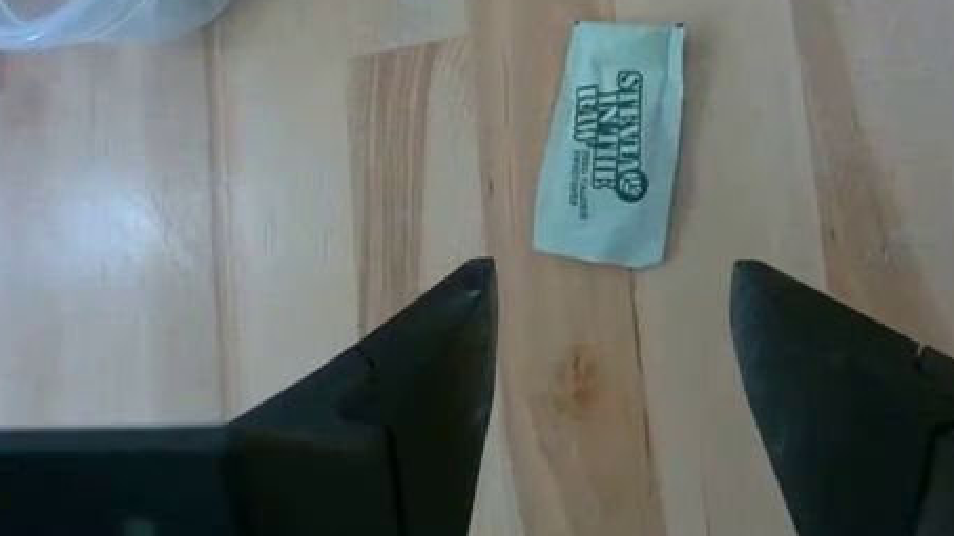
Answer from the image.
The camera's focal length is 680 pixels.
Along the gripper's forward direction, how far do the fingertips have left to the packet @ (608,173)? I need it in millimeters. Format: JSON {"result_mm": 67}
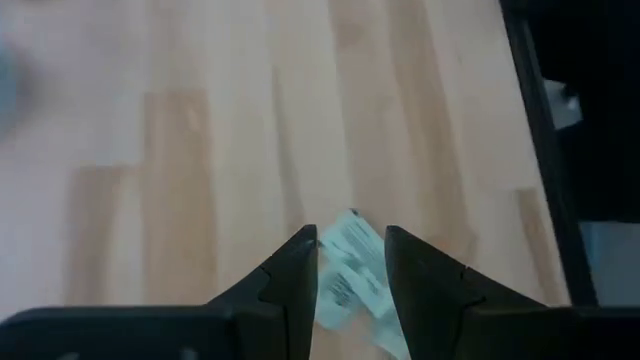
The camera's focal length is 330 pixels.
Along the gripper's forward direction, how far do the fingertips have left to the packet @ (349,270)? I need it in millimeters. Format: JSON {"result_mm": 74}
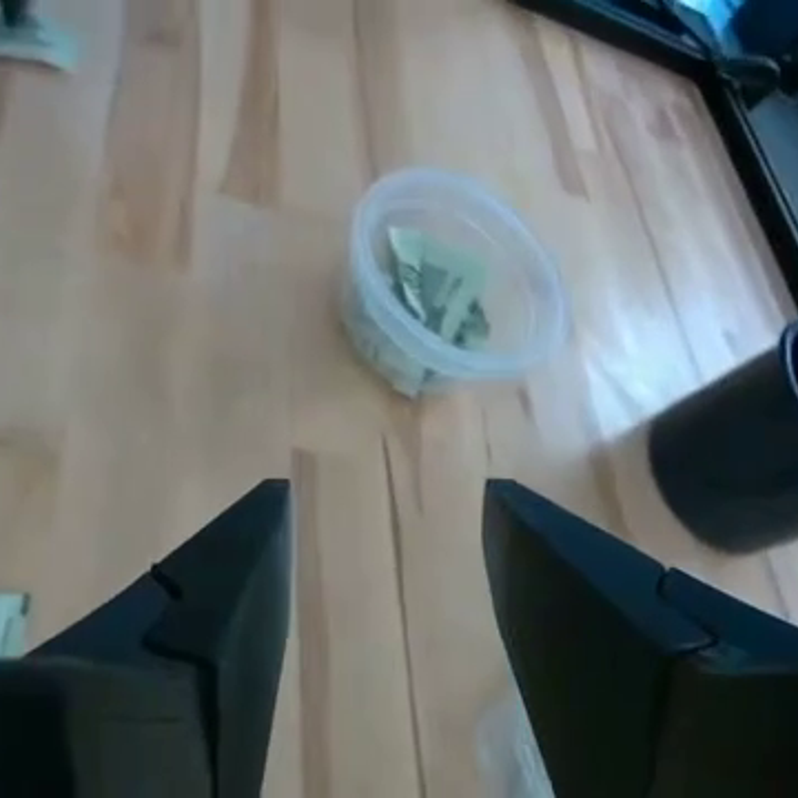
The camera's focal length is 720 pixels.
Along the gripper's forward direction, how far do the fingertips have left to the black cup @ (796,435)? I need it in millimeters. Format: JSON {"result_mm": 187}
